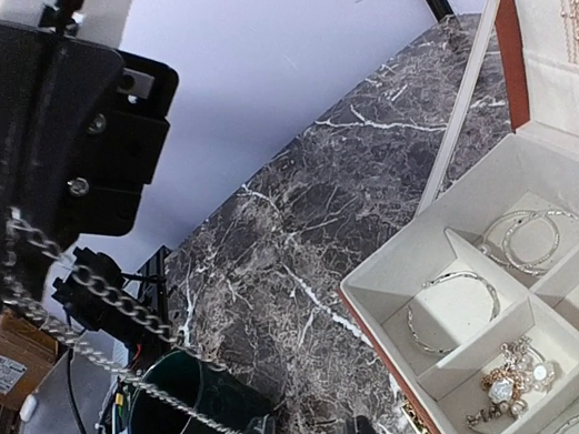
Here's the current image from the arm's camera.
In a top-bottom mirrored copy of this photo, which side shows the mixed jewelry at pixel 526,372, right or left?
=> right
To keep a napkin apart from the mixed jewelry at pixel 526,372, which side of the photo, right or left, should it be placed on?
=> left
